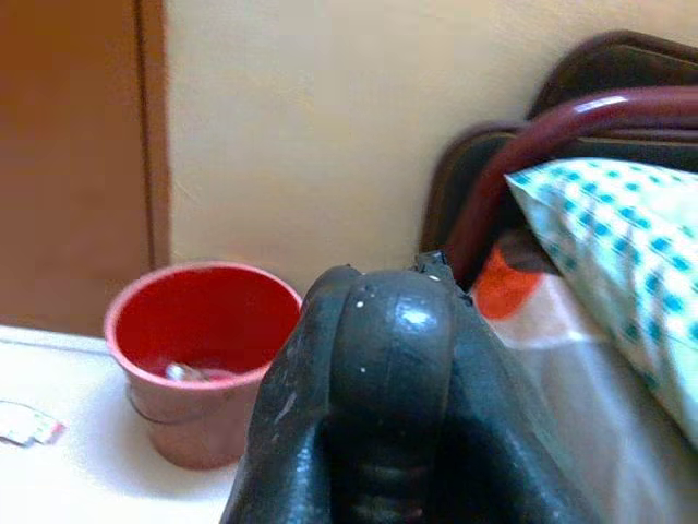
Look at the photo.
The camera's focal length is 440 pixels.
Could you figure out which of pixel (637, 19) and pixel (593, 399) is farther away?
pixel (637, 19)

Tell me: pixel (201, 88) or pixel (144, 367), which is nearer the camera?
pixel (201, 88)

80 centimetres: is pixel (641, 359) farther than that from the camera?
nope

